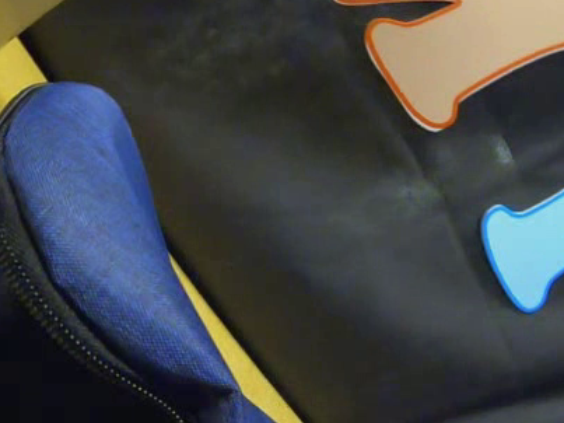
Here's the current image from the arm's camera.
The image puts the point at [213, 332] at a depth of 49cm.
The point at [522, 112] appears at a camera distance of 44cm.
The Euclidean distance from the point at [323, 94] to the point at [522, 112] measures 22cm.
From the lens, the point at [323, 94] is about 44cm away.
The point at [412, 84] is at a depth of 43cm.
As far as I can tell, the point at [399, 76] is 43cm from the camera.
